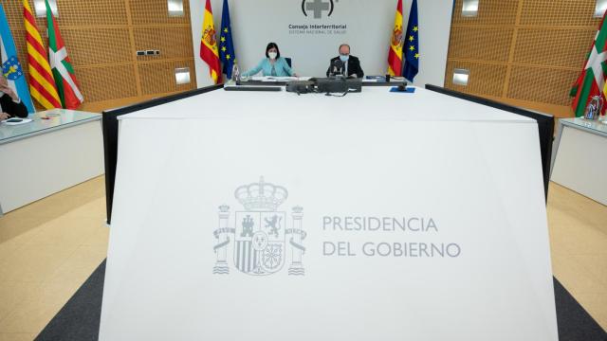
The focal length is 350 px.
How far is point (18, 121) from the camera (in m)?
3.390
